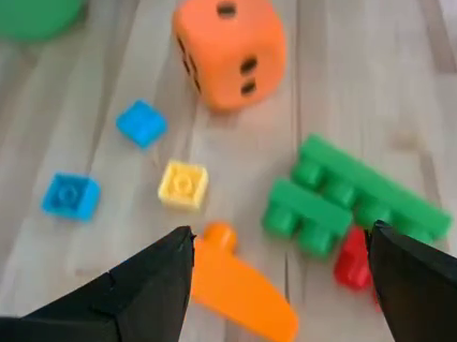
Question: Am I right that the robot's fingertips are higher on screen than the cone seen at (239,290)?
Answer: Yes.

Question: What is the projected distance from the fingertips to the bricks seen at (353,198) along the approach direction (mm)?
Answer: 155 mm.

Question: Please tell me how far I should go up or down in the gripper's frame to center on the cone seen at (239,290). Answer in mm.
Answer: Down: 94 mm.

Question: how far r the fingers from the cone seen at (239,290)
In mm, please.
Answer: 139 mm.

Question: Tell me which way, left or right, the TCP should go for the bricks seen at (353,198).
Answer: Right.

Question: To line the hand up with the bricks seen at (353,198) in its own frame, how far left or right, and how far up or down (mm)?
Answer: Right: 67 mm / down: 50 mm.

